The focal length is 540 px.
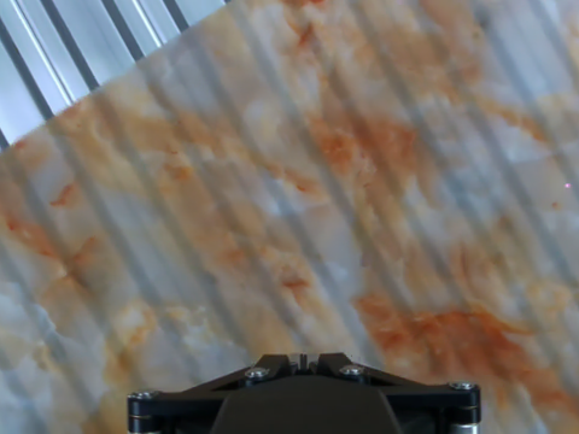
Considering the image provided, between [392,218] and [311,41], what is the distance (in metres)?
0.147

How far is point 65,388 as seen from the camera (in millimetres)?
411

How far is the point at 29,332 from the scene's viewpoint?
16.23 inches

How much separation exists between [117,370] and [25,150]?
0.178 m

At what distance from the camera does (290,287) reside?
0.410 meters

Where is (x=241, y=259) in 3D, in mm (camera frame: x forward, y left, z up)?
(411, 36, -32)

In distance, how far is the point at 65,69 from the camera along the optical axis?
0.416 metres

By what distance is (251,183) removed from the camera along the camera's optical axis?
412 mm

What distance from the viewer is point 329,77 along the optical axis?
16.20 inches

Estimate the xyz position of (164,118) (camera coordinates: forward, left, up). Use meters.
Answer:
(0.414, 0.093, 0.074)

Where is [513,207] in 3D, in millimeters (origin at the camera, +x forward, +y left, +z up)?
(407, -169, 7)

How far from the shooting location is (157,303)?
0.411 metres

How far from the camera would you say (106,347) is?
0.411m

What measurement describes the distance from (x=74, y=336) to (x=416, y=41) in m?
0.339

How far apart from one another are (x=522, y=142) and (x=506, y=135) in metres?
0.014

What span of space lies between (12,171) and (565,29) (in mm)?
428

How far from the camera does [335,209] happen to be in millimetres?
410

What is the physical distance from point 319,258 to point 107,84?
0.671ft
